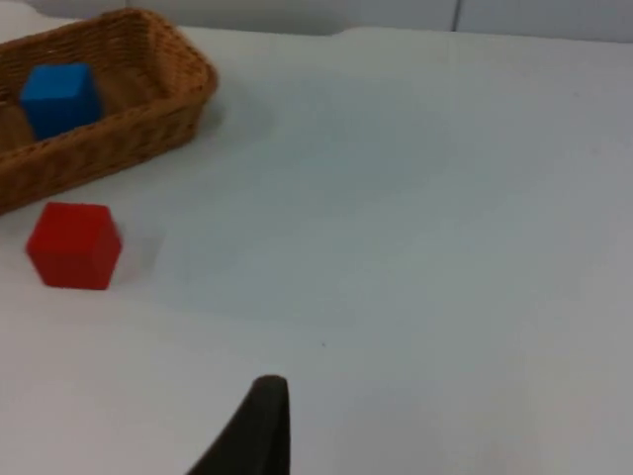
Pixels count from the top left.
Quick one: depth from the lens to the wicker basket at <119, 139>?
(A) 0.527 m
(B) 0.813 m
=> (A)
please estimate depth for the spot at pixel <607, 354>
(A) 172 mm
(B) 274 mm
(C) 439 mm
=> (C)
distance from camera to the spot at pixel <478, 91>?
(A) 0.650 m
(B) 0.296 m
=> (A)
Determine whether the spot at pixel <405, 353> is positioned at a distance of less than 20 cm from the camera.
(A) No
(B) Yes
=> (A)
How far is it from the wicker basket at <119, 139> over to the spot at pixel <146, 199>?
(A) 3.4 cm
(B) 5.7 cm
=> (B)
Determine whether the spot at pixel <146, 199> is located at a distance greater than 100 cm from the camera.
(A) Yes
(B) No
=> (B)
